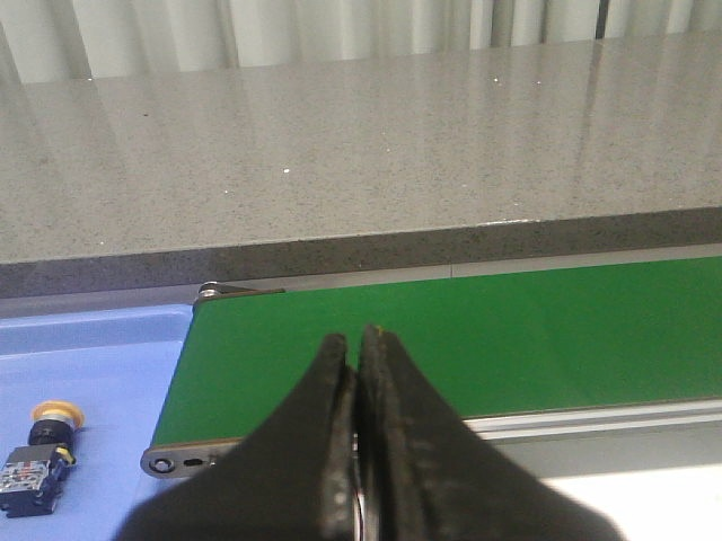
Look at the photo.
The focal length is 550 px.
distance camera to the spot at (53, 387)	49.8 cm
camera-to-spot at (361, 153) distance	66.3 cm
camera range to the spot at (131, 198)	60.1 cm
less depth (the spot at (477, 382) vs the spot at (7, 67))	the spot at (477, 382)
the spot at (213, 188) distance from lens	60.9 cm
3D dist the spot at (53, 387) to the spot at (477, 382)	37.5 cm
distance from camera to the spot at (456, 166)	61.3 cm
direct distance the spot at (131, 198)–the spot at (361, 153)	26.3 cm
